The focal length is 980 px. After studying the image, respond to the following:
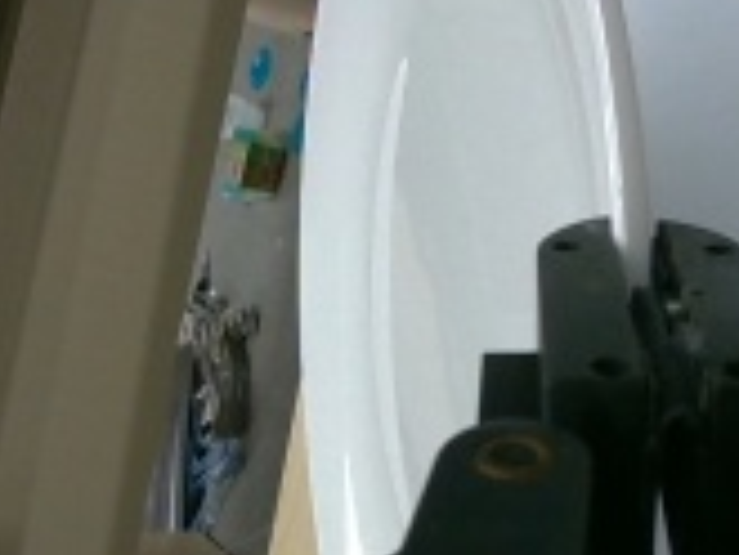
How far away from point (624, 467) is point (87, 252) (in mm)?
1518

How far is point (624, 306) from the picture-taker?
0.091m

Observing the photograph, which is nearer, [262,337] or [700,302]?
[700,302]

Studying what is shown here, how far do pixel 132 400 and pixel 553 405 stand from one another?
1552mm

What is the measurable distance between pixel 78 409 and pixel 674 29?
4.553 feet

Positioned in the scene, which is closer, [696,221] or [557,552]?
[557,552]

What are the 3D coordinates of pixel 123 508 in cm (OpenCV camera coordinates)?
(-36.2, 34.8, 158.3)

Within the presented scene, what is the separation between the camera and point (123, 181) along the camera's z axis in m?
1.551

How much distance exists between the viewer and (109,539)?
5.173 feet

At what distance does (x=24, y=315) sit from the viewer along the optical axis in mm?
1499

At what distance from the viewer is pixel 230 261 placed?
85.60 inches

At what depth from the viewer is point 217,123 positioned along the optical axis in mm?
1614

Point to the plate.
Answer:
[459, 149]

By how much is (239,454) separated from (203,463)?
7.5cm

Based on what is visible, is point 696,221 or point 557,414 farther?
point 696,221

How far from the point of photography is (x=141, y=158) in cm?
156.3

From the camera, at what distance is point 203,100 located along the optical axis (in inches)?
63.04

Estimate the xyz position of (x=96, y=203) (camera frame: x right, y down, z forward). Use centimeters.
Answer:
(-39.3, -11.1, 153.4)
